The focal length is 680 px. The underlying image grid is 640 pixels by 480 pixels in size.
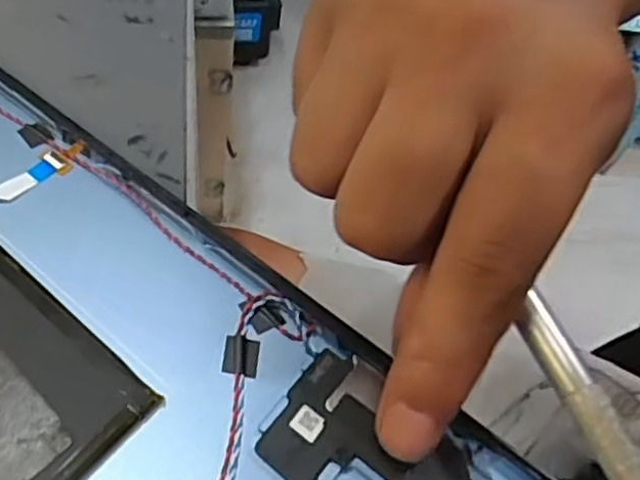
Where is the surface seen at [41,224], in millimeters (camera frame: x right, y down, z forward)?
(-76, -4, 176)

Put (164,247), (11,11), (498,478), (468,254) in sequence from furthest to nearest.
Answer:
(11,11), (164,247), (498,478), (468,254)

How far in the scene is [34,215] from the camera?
0.583 feet

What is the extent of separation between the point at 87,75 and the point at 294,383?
123 millimetres

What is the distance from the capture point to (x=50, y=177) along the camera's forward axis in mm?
186

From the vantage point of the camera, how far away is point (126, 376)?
15.5 centimetres

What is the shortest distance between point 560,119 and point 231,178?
3.684 feet

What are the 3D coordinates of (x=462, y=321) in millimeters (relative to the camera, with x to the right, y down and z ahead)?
(26, 15, 140)

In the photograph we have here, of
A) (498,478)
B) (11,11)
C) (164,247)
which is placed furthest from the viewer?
(11,11)

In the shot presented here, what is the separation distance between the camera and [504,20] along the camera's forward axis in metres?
0.14

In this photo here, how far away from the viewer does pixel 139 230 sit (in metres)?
0.18

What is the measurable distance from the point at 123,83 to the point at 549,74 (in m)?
0.13

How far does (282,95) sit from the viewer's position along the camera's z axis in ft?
5.04

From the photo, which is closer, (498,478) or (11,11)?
(498,478)

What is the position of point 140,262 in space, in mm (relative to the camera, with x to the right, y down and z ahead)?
(-47, 6, 175)

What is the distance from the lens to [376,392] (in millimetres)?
162

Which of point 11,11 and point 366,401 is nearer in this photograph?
point 366,401

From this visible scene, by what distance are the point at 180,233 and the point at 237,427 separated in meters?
0.05

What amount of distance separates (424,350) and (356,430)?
27mm

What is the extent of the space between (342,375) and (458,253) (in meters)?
0.04

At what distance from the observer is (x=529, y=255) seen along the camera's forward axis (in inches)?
5.43

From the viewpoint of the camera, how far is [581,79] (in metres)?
0.14
